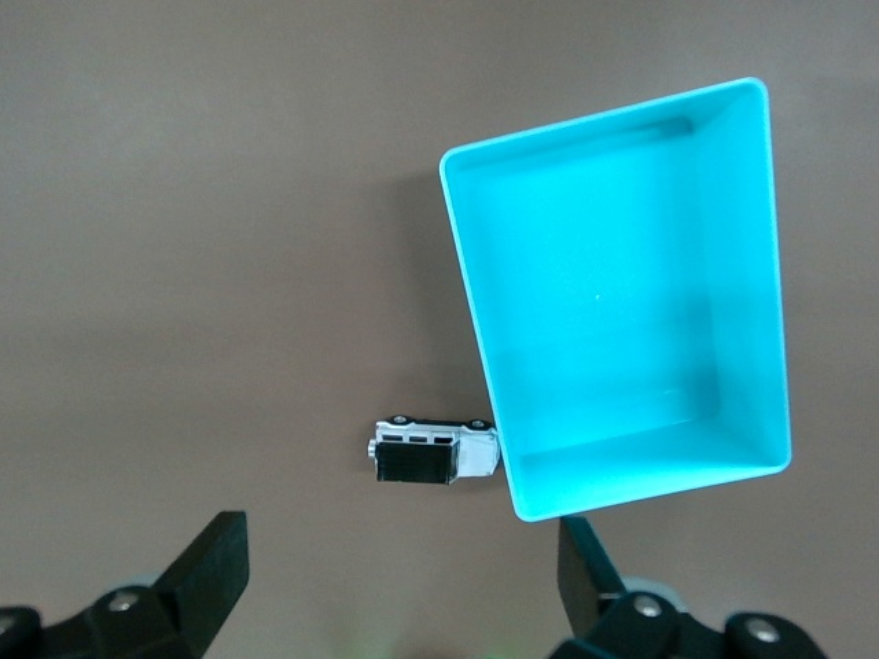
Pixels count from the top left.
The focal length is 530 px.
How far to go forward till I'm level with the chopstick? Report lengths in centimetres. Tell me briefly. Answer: I don't see a chopstick.
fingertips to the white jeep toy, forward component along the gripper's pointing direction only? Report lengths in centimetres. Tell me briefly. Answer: 34.1 centimetres in the pointing direction.
